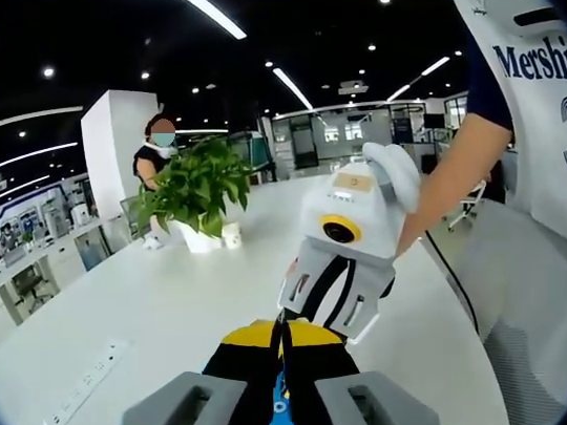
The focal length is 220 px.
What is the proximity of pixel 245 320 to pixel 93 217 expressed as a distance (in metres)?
3.646

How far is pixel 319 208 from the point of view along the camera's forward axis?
0.466 ft

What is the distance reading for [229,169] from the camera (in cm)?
61.7

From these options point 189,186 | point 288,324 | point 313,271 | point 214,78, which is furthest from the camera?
point 214,78

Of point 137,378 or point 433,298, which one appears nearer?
point 137,378

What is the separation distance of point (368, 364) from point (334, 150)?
223.01 inches

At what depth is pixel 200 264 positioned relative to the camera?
58.7cm

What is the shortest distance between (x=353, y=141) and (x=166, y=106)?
4.442 m

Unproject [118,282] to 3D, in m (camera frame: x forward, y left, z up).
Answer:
(0.532, 0.525, -0.218)

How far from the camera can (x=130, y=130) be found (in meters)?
2.550

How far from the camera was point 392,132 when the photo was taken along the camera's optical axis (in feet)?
16.701

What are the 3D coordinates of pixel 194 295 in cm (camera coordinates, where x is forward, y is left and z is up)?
(43.7, 19.6, -18.2)

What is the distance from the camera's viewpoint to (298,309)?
16.7cm

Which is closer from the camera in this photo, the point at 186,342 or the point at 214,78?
the point at 186,342

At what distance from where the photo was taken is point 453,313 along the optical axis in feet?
0.792

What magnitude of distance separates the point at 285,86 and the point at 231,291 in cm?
497.9

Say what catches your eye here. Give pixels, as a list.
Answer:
- potted plant (196, 194)

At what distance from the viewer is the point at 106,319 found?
35.4cm
